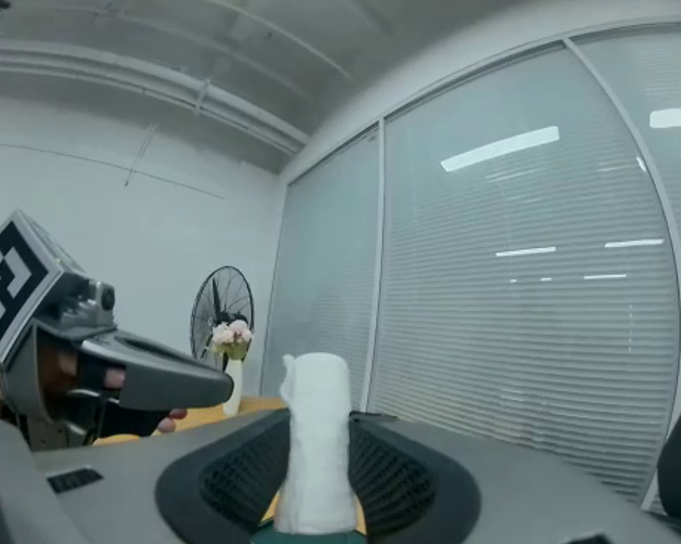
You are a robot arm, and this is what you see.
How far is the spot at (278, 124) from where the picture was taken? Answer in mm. The camera is separated from the spot at (278, 124) by 1918mm.
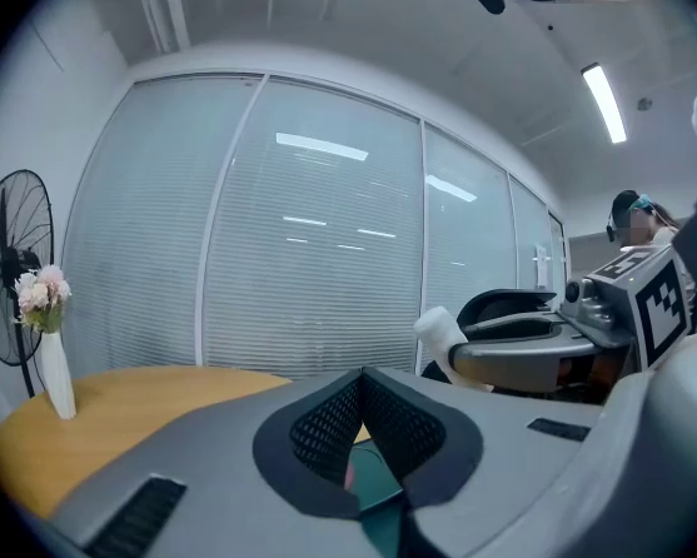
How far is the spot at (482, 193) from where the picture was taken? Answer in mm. The camera is separated from the spot at (482, 193) by 1294mm.
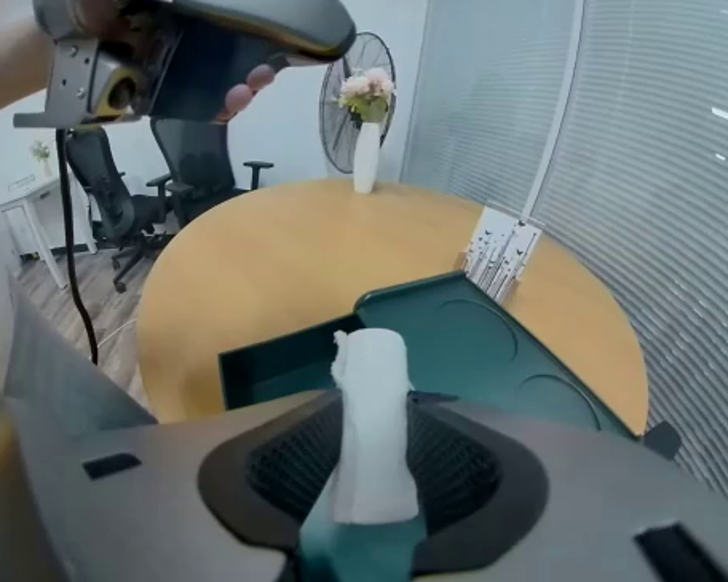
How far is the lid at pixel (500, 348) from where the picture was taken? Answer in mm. The camera is separated from the lid at pixel (500, 348) by 194mm.
